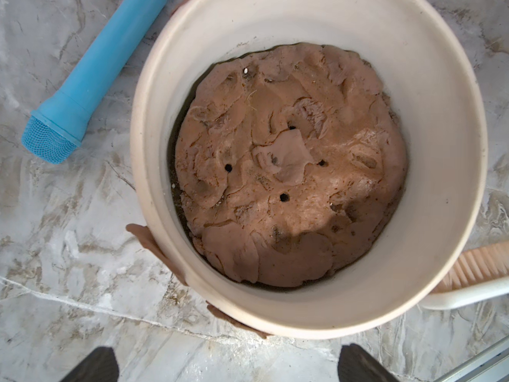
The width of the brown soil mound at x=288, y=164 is 0.17 metres.
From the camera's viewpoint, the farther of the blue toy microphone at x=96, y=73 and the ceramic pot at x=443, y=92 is the blue toy microphone.
